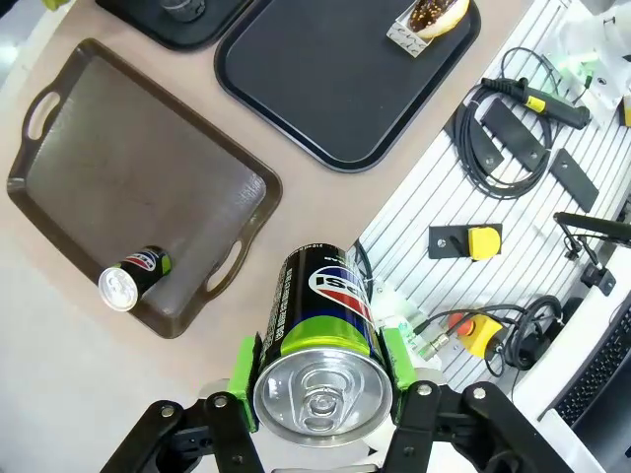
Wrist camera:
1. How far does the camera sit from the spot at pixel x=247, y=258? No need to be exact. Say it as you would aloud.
forty-eight centimetres
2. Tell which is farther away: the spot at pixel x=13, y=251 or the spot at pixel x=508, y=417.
the spot at pixel x=13, y=251
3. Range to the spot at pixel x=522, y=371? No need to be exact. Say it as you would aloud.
sixty-six centimetres
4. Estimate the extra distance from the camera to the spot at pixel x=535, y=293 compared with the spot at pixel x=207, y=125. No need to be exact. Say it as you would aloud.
twenty-four centimetres
